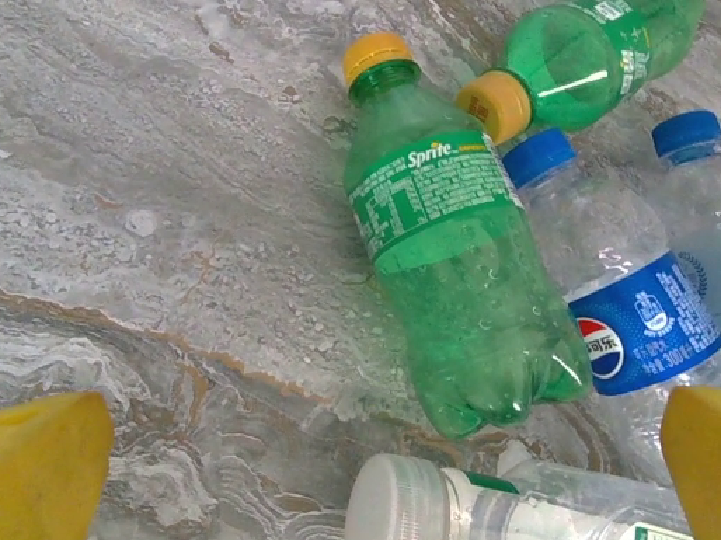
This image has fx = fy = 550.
Input: From the camera's viewpoint, on which side of the green bottle seen at (495, 347) is the Pepsi bottle seen at (654, 340) located: left or right?
Output: right
Input: Would the Pepsi bottle seen at (654, 340) sit on the right once the photo is rotated through 180 degrees?
Output: no
Input: If the green bottle seen at (495, 347) slid sideways at a constant speed, which way, right or left, would get it out of the photo later?
Output: left
